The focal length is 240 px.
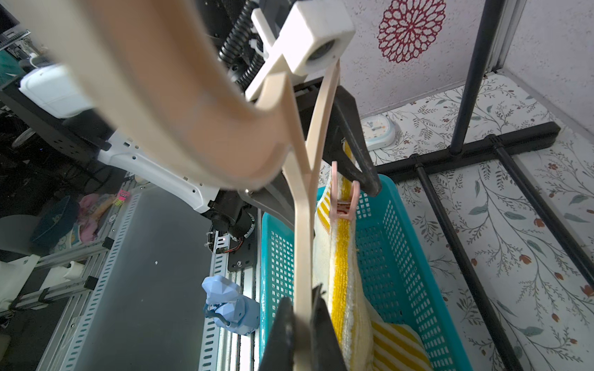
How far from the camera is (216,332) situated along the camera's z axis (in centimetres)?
49.9

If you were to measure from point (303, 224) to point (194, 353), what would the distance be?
1.746ft

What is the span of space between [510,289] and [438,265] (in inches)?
4.03

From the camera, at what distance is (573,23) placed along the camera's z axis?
0.453m

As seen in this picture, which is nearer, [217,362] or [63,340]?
[217,362]

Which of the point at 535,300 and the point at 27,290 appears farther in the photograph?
the point at 27,290

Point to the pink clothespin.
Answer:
(343, 213)

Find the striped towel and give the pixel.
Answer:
(344, 264)

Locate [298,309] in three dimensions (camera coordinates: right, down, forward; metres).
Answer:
(0.001, 0.041, 0.085)

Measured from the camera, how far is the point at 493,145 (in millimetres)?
474

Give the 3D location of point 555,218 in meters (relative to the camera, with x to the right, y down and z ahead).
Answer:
(0.431, 0.051, 0.380)

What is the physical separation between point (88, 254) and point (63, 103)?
0.687 m

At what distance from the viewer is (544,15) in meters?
0.502

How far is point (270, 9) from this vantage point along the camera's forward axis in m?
0.113

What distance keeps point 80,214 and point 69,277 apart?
0.728m

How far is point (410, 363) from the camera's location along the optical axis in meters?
0.332

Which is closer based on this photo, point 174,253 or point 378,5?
point 378,5

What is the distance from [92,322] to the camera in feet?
2.036

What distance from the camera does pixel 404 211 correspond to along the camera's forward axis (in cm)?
39.5
